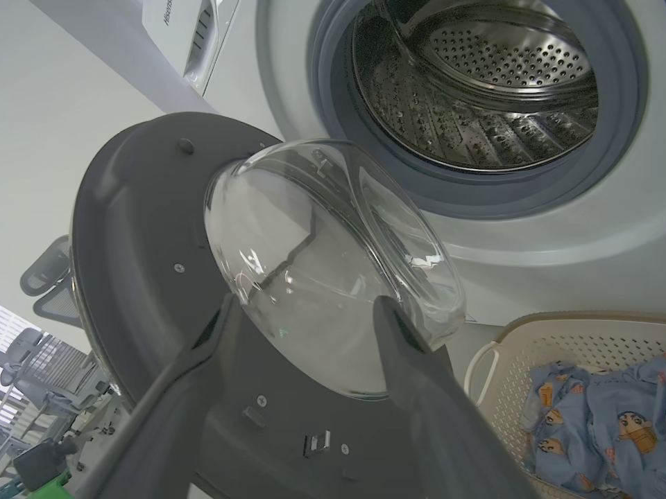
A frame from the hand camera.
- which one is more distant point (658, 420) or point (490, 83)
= point (490, 83)
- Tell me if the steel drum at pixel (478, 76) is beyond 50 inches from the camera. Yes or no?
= No.
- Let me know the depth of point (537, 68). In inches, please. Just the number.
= 22.1
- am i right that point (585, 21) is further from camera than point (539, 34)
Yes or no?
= No.
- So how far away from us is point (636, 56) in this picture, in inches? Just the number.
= 9.4
